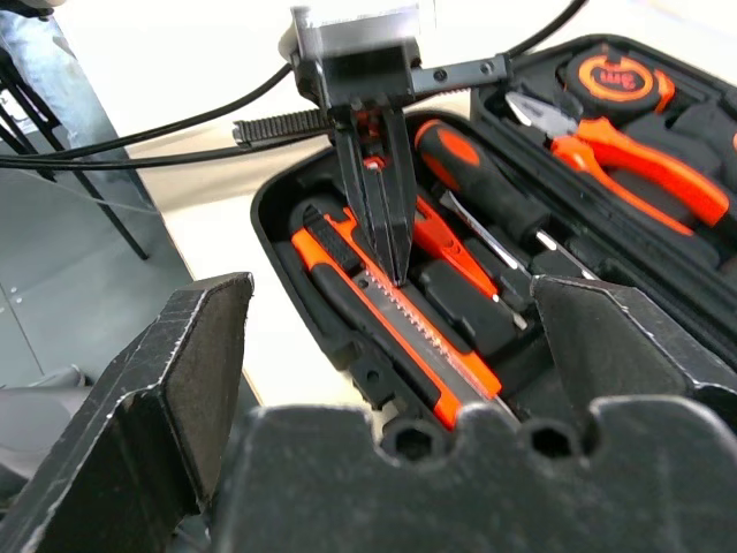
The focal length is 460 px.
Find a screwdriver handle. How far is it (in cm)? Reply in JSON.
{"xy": [456, 158], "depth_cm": 24.4}
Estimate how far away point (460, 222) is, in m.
0.236
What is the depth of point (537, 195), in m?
0.235
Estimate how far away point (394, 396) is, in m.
0.180
